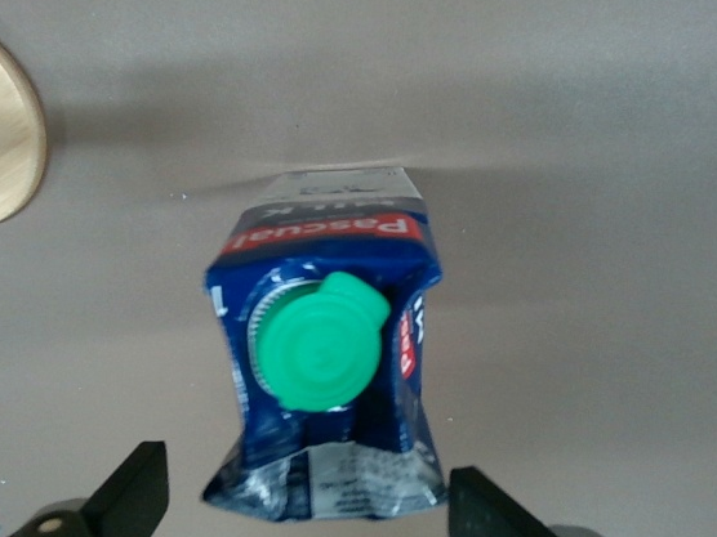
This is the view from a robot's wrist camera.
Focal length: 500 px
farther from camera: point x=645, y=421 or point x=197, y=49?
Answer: Point x=645, y=421 is further.
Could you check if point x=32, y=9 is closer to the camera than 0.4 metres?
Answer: Yes
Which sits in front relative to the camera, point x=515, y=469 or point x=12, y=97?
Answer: Point x=12, y=97 is nearer.
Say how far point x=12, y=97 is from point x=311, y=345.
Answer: That's roughly 0.265 metres.
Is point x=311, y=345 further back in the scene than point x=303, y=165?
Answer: No
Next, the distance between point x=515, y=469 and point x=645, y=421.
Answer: Estimated: 0.100 metres.
